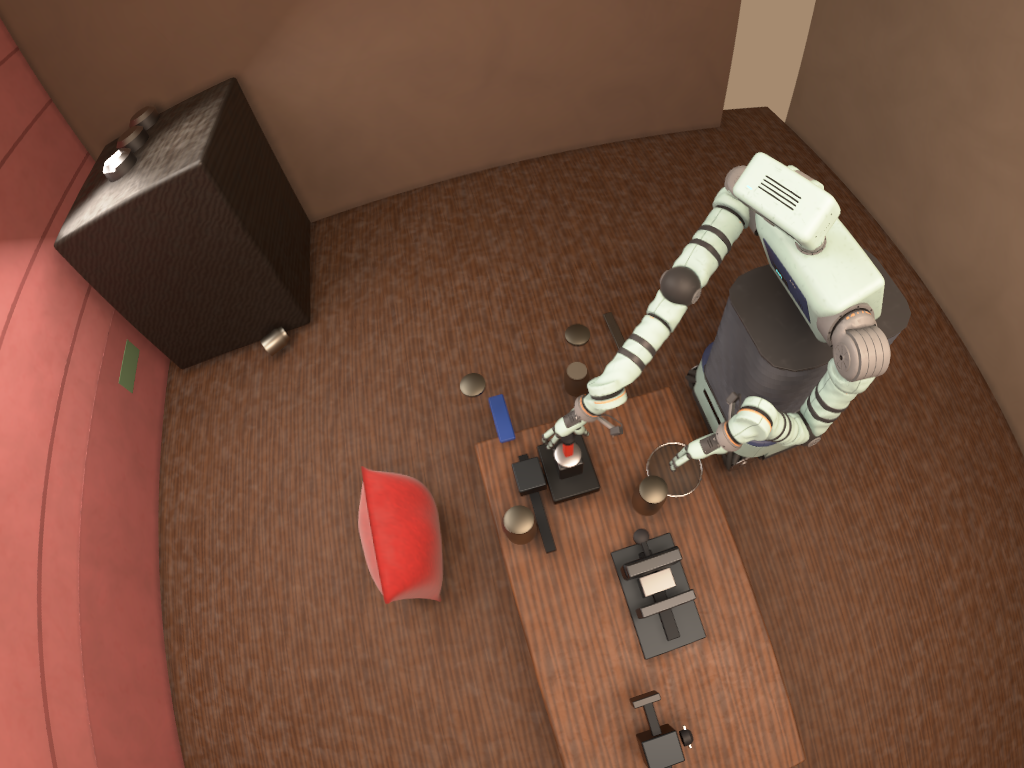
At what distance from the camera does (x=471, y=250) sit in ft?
7.245

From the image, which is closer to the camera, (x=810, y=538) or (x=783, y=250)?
(x=783, y=250)

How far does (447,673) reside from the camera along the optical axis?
1395 millimetres

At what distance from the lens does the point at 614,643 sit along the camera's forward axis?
1204 mm

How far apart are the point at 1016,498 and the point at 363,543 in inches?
103.91

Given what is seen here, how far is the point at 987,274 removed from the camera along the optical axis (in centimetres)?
146.3

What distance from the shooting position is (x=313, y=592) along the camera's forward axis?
1.554m

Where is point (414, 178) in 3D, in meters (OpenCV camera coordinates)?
(-0.504, -1.063, 2.418)

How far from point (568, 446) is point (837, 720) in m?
1.330

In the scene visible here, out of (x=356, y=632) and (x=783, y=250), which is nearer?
(x=783, y=250)

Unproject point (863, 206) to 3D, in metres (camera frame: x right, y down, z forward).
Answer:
(1.920, -0.969, 2.156)

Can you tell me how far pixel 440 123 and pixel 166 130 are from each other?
1262 millimetres

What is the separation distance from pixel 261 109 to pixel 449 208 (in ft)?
3.415

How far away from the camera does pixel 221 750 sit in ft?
4.163

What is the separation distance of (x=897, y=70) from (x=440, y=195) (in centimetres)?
240.0

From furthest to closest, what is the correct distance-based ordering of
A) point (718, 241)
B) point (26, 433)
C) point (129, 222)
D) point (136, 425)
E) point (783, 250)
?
1. point (136, 425)
2. point (129, 222)
3. point (26, 433)
4. point (718, 241)
5. point (783, 250)

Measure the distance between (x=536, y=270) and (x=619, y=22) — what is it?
127.9 cm

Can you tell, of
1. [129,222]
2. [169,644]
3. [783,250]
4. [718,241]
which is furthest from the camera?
[169,644]

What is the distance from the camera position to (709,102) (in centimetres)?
237.0

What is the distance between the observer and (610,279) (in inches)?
80.68

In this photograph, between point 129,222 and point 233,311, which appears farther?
point 233,311

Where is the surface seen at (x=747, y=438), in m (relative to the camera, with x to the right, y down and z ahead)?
(0.469, 0.109, 0.922)

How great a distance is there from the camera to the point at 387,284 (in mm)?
2167
